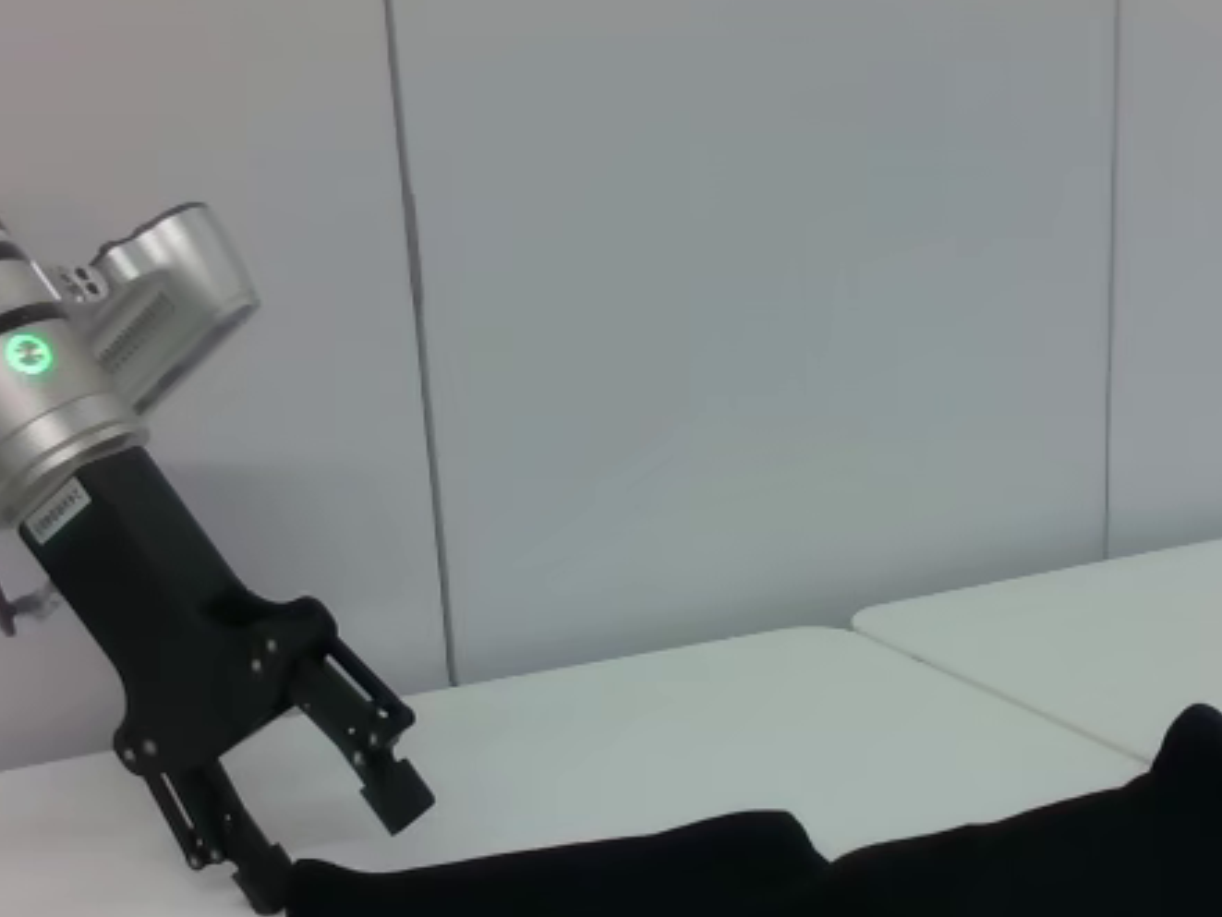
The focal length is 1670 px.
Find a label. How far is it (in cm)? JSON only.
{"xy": [70, 500], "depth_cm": 53.0}
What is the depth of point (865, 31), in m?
0.834
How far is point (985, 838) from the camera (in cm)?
58.0
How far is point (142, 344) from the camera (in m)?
0.574
